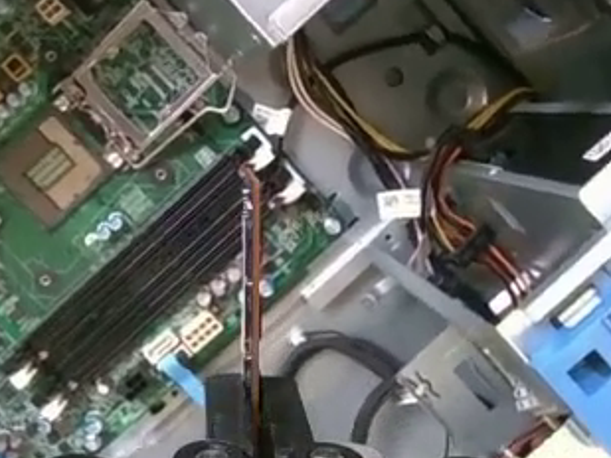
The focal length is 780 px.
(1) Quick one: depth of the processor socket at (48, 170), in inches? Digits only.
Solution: 14.0
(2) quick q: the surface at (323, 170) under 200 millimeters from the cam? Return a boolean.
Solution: false
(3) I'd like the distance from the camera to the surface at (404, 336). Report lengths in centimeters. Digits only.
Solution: 40.9
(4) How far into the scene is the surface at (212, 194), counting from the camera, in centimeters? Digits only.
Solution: 36.4
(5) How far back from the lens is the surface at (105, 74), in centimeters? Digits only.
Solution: 35.2
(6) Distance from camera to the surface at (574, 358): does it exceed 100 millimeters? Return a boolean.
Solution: true
